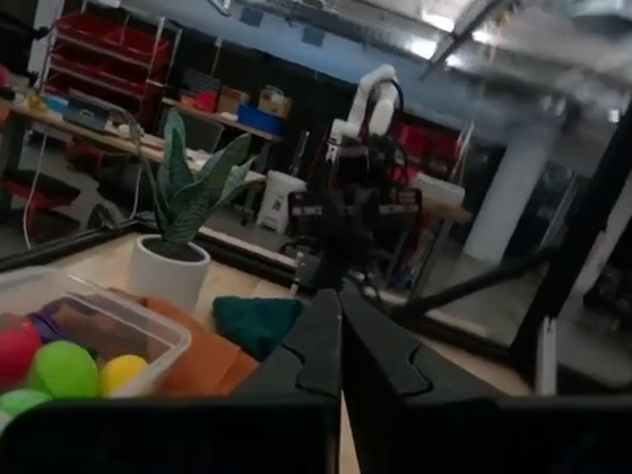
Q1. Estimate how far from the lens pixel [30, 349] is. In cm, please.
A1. 31.9 centimeters

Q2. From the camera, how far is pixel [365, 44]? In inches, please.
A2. 189.3 inches

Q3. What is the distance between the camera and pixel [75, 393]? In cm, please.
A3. 29.4 centimeters

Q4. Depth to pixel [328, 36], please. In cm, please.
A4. 483.0 centimeters

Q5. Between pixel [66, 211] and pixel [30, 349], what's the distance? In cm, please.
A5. 348.9 centimeters

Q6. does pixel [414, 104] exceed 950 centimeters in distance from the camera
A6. No

